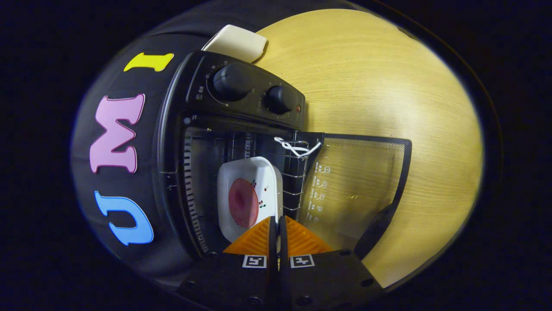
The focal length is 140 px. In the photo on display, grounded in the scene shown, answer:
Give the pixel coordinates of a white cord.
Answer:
(296, 150)

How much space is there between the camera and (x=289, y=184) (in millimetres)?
193

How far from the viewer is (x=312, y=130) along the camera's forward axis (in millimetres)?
219

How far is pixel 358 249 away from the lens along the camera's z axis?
0.155 m

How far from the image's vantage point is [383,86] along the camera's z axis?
13.6 cm

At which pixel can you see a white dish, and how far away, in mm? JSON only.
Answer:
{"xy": [248, 172], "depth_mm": 192}

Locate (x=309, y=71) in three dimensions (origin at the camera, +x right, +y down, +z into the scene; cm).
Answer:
(5.7, -19.4, 21.0)

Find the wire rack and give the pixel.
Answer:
(297, 172)

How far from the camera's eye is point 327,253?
0.215 feet

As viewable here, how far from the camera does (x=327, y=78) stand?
0.191 metres

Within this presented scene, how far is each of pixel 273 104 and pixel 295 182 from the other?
0.382 feet

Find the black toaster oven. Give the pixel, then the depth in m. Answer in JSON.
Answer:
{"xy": [172, 142], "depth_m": 0.080}

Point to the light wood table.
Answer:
(388, 86)

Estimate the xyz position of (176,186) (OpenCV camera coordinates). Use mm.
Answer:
(-80, 22, 87)

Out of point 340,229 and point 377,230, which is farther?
point 340,229

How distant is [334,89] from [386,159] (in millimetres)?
146

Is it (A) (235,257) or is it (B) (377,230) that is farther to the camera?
(B) (377,230)

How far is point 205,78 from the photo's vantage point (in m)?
0.083

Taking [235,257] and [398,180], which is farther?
[398,180]

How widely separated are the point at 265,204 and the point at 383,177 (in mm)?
163

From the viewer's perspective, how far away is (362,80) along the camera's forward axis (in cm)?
15.5

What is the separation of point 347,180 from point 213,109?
0.192 meters
